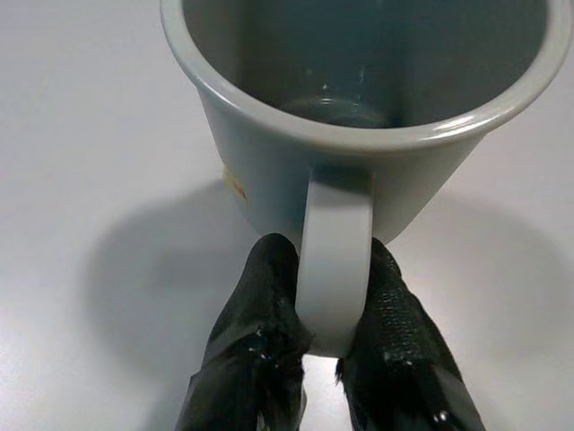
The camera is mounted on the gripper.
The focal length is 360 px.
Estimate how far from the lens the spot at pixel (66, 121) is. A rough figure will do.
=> Relative to the camera, the spot at pixel (66, 121) sits at a depth of 19 cm.
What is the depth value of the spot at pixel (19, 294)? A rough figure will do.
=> The distance between the lens and the spot at pixel (19, 294) is 14 cm.
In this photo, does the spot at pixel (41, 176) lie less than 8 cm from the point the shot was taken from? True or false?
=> False.
